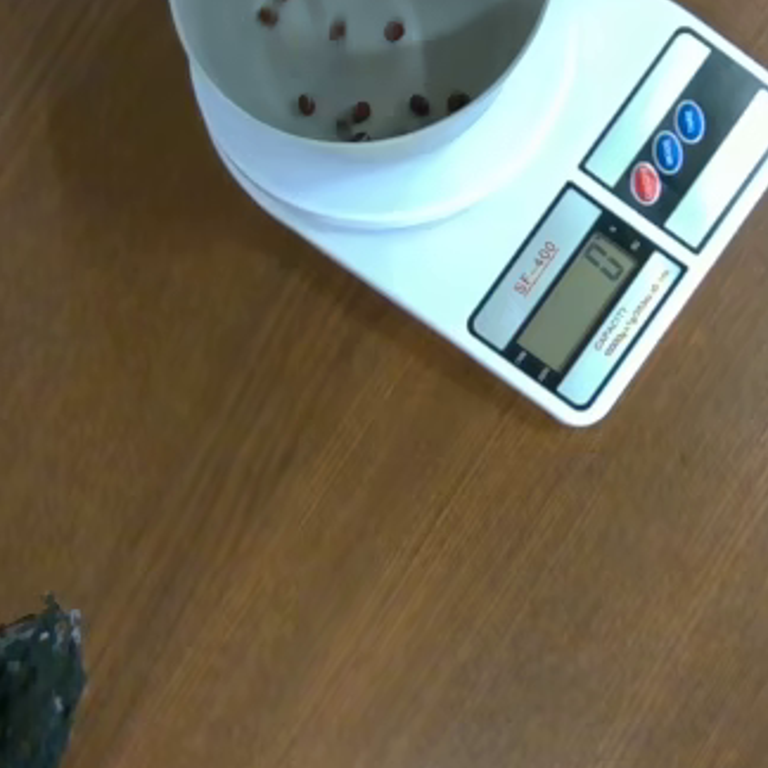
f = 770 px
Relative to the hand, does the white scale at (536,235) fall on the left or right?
Right
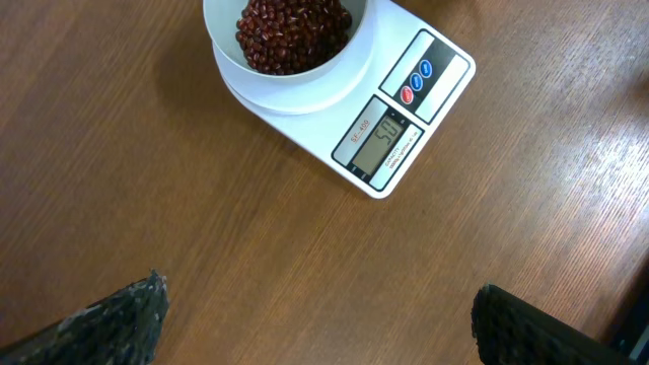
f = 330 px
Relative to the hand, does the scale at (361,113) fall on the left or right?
Right
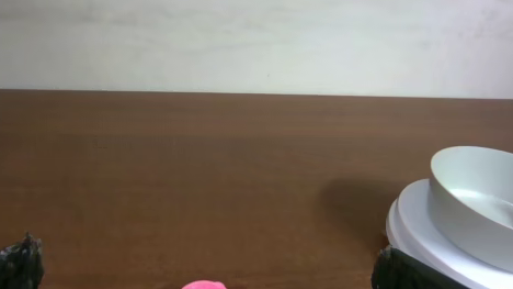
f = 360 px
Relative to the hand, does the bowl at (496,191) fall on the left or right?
Right
